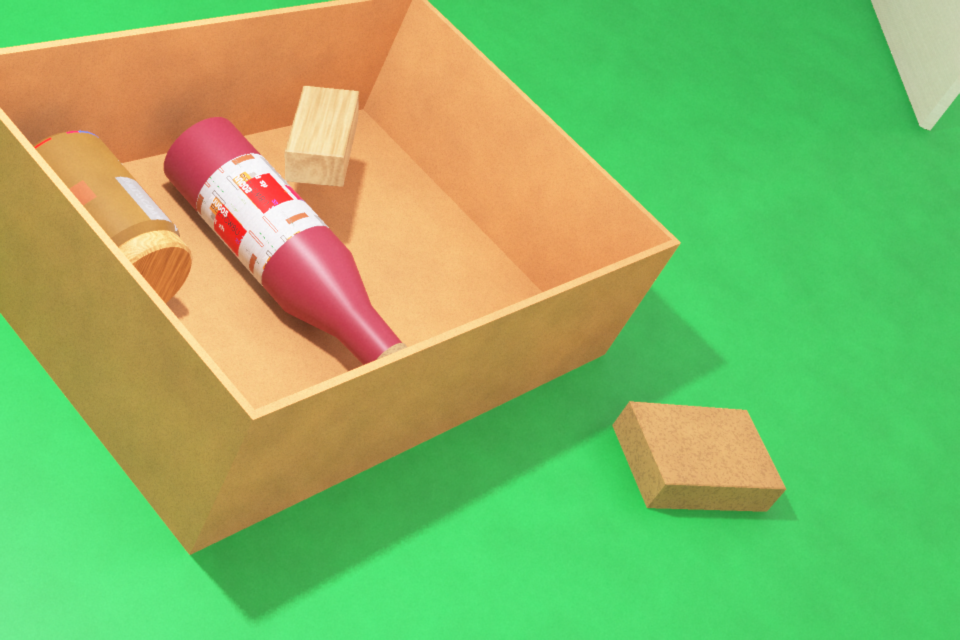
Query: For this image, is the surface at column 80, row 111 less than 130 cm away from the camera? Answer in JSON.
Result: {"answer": true}
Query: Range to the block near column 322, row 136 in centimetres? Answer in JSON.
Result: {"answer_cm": 97.7}
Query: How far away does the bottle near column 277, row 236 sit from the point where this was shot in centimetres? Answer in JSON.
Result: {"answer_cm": 92.9}
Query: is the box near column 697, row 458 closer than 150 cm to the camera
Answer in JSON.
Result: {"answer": true}
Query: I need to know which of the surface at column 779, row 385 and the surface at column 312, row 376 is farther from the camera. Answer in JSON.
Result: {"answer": "surface at column 779, row 385"}
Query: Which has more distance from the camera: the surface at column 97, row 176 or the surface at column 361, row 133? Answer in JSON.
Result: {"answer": "surface at column 361, row 133"}
